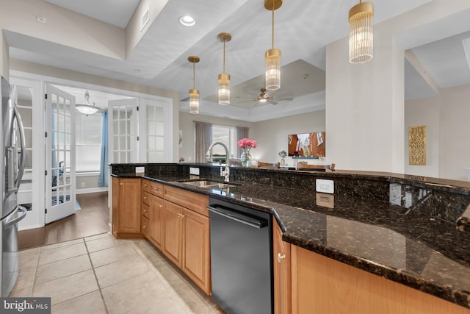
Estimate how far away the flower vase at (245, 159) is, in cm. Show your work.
Edge pixels: (246, 150), (246, 166)
True size ≈ 19.1 cm
Apparent size = 166 - 150 = 16 px
Focal length ≈ 220 px
Depth = focal length · true size / apparent size = 220 · 19.1 / 16 = 262.6 cm
